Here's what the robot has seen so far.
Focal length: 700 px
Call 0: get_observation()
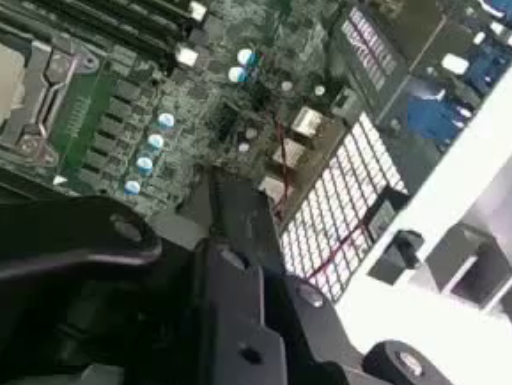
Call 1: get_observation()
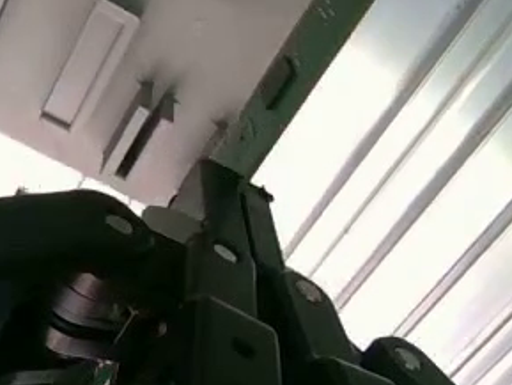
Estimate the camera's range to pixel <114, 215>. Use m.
It's 0.120 metres away.

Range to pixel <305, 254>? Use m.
About 0.340 metres.

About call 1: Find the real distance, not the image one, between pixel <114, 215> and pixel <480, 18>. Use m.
Estimated: 0.220 metres.

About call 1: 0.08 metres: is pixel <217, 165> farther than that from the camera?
Yes.

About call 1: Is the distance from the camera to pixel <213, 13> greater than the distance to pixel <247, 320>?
Yes.

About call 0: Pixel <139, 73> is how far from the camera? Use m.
0.342 metres.

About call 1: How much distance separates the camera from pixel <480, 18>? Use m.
0.294 metres or so.

